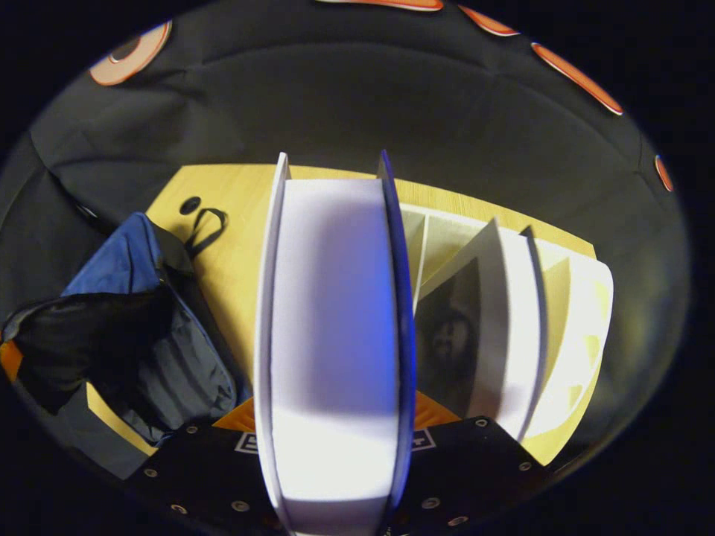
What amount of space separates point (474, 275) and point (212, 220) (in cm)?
44.4

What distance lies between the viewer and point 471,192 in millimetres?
405

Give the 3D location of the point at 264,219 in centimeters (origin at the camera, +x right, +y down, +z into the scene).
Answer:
(-16.4, -9.9, 39.6)

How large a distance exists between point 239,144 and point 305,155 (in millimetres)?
135

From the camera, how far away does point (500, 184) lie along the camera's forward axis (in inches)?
13.37

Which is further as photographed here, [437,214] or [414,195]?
[414,195]

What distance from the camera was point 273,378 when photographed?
78 mm

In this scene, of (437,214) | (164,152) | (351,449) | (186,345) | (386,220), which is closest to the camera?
(351,449)

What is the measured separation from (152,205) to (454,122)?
65.1cm

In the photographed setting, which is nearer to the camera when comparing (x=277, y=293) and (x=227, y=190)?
(x=277, y=293)

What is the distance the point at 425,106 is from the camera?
220 millimetres

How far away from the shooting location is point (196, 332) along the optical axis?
0.844 feet

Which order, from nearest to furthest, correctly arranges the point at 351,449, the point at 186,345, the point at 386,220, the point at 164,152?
the point at 351,449
the point at 386,220
the point at 186,345
the point at 164,152

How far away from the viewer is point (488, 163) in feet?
0.958

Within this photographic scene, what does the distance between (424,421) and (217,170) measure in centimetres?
61.2

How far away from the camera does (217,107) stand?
0.240 meters

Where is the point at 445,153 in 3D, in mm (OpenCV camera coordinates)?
(139, -195, 307)

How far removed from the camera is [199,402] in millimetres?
238

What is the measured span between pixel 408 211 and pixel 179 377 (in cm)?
39.7

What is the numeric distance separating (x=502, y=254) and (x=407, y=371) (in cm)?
8.8

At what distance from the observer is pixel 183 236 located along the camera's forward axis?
373mm

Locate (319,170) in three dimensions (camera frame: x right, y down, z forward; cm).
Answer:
(-7.2, -22.6, 44.1)

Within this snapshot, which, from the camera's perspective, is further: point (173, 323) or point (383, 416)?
point (173, 323)
